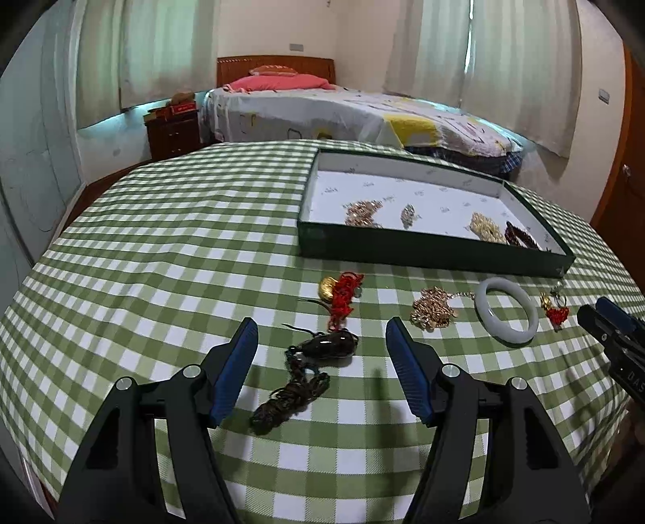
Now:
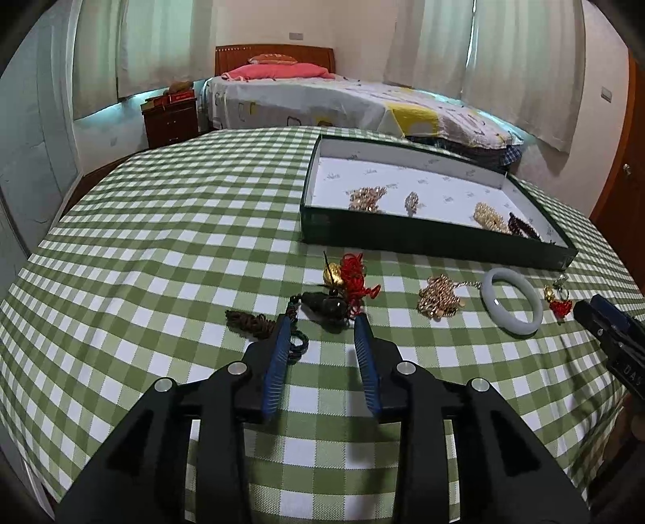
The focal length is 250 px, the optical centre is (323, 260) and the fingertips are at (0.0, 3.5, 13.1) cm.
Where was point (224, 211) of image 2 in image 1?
[225, 225]
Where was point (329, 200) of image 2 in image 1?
[325, 214]
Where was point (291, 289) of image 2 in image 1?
[287, 302]
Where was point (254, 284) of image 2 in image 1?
[252, 297]
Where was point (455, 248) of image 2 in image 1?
[450, 259]
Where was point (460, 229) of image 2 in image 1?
[456, 240]
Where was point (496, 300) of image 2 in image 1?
[489, 310]
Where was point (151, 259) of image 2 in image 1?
[154, 272]
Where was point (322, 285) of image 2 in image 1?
[317, 298]
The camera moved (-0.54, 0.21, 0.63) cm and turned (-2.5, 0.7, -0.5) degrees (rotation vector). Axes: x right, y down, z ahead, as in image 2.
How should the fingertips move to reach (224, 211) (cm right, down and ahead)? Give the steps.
Match in image 1: (225, 225)
Lens distortion: small
With the camera's turn undone = (225, 225) rotated by (2.5, -0.7, 0.5) degrees = (221, 213)
Disparity in x = 221 - 224 = -3 px, too small to triangulate
Depth: about 23.2 cm
Right of the camera: about -9.8 cm
Down from the camera: about -4.9 cm
From the fingertips = (right, down, depth) - fingertips = (-9.8, -4.9, 23.2) - (0.0, 3.5, 13.1) = (-9.8, -8.4, 10.1) cm
If I closed now, would that point be between the fingertips? no
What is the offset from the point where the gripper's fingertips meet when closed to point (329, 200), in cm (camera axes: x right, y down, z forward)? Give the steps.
Match in image 1: (325, 214)
Lens distortion: small
With the camera's turn undone = (325, 214) rotated by (2.5, -0.7, 0.5) degrees = (322, 203)
Disparity in x = 322 - 329 = -7 px, too small to triangulate
Depth: about 25.4 cm
Right of the camera = (x - centre x) * depth / focal length = (329 - 323) * 25.4 / 250 = 0.6 cm
Down from the camera = (y - centre y) * depth / focal length = (200 - 260) * 25.4 / 250 = -6.1 cm
From the fingertips = (right, down, depth) - fingertips = (0.6, -6.1, 25.4) - (0.0, 3.5, 13.1) = (0.6, -9.6, 12.3) cm
If I closed now, would that point be between the fingertips? no
